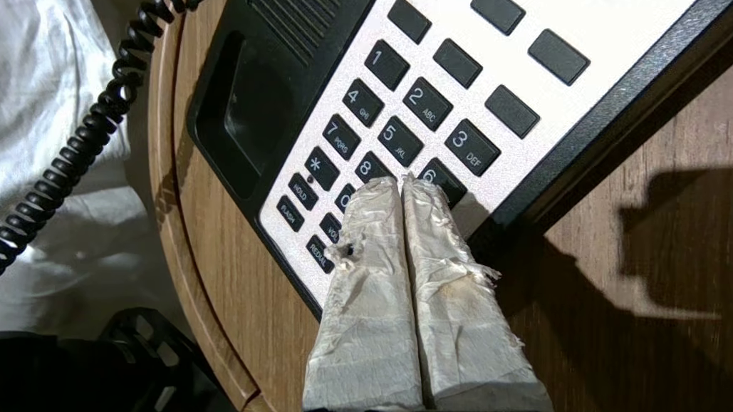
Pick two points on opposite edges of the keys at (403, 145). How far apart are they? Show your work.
True size ≈ 1.4 cm
Opposite edges: (385, 126), (415, 157)
Size in pixels = √((415 − 385)² + (157 − 126)²) = 43 px
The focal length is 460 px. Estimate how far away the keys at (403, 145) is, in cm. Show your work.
Distance from the camera = focal length × true size / size in pixels = 460 × 1.4 / 43 = 15.0 cm
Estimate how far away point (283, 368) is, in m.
0.24
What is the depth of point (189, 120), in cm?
25.6
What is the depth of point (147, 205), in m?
0.49
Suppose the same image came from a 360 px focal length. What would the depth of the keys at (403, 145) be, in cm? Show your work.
Distance from the camera = focal length × true size / size in pixels = 360 × 1.4 / 43 = 11.7 cm
